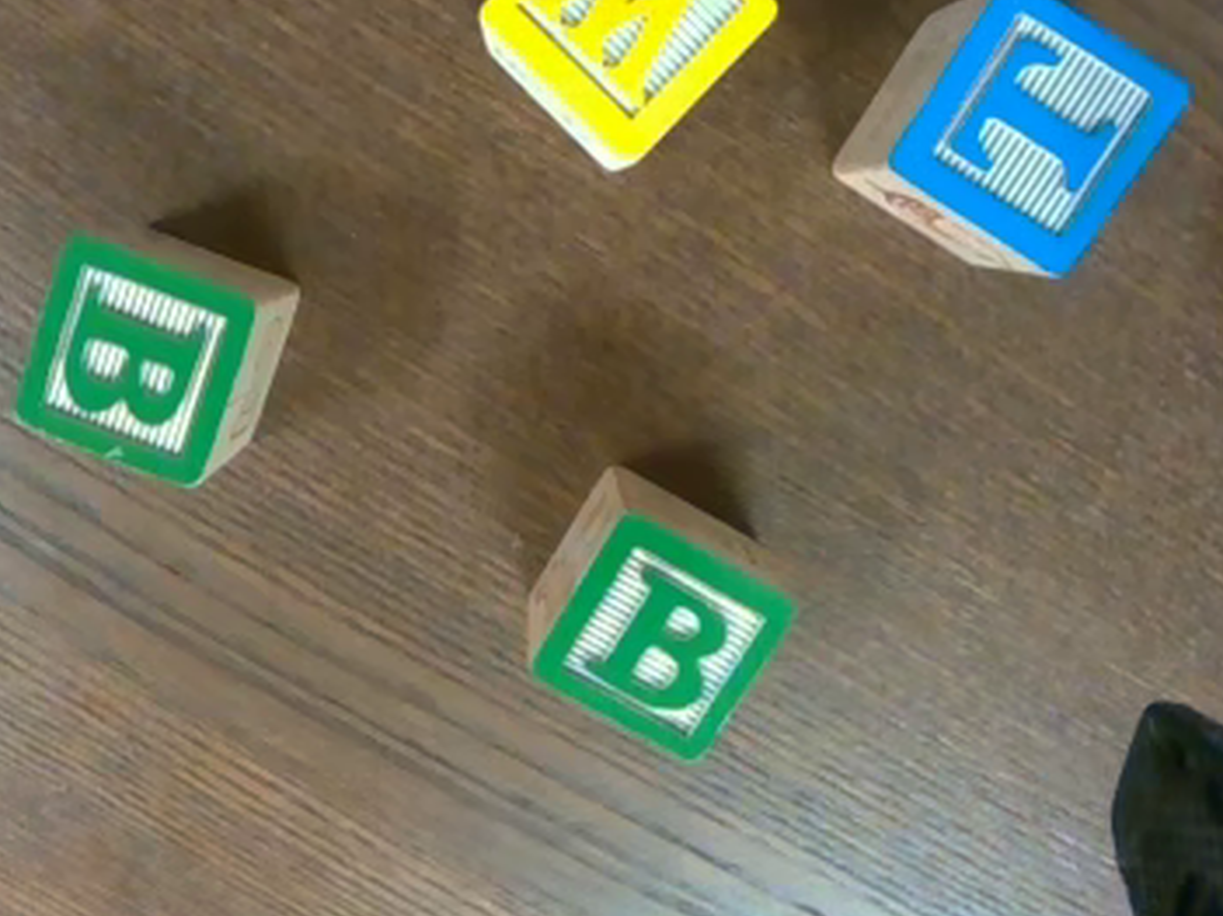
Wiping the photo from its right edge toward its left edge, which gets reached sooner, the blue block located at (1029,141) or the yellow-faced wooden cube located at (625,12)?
the blue block
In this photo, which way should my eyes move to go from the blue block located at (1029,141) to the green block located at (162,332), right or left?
left
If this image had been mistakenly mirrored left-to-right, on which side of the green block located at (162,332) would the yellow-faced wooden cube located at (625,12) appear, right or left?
left
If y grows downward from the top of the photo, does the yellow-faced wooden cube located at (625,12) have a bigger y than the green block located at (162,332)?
no
